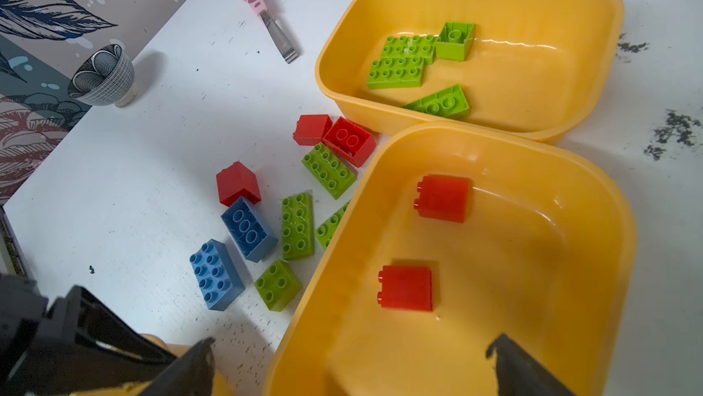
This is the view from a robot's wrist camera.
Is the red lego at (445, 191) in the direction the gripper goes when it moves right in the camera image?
yes
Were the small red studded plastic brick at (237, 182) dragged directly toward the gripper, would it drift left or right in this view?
right
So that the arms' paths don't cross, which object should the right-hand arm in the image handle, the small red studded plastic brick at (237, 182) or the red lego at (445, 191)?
the red lego
